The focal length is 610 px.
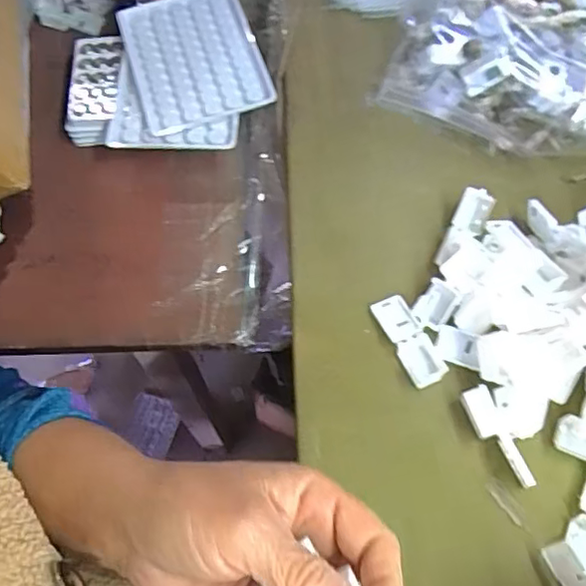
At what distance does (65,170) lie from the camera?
1.518 ft

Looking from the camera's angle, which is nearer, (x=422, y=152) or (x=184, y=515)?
(x=184, y=515)

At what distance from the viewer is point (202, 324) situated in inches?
16.00

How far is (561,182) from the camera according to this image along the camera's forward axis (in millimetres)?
398

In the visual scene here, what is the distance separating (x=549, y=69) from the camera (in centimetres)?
39.1

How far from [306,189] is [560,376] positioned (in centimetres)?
19.4

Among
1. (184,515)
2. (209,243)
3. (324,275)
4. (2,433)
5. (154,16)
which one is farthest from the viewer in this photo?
(154,16)

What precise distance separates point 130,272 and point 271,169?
126 millimetres

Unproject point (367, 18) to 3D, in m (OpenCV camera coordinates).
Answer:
(0.056, -0.207, 0.459)

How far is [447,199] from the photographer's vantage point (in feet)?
1.28

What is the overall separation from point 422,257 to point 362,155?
87mm

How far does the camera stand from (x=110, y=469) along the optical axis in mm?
274

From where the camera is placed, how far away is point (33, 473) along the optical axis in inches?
11.44

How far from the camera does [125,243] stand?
0.43 m

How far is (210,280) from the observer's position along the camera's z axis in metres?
0.42

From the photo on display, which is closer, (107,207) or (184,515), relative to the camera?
(184,515)

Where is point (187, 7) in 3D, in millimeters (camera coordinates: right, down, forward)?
(-84, -228, 483)

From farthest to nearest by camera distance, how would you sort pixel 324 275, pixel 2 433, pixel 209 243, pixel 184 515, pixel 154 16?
pixel 154 16 → pixel 209 243 → pixel 324 275 → pixel 2 433 → pixel 184 515

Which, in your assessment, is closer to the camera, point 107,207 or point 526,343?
point 526,343

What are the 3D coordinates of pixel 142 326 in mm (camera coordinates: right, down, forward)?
(-102, 23, 406)

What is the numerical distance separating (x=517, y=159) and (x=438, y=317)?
0.13 m

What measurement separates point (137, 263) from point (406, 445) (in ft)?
0.73

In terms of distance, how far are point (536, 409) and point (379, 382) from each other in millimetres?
83
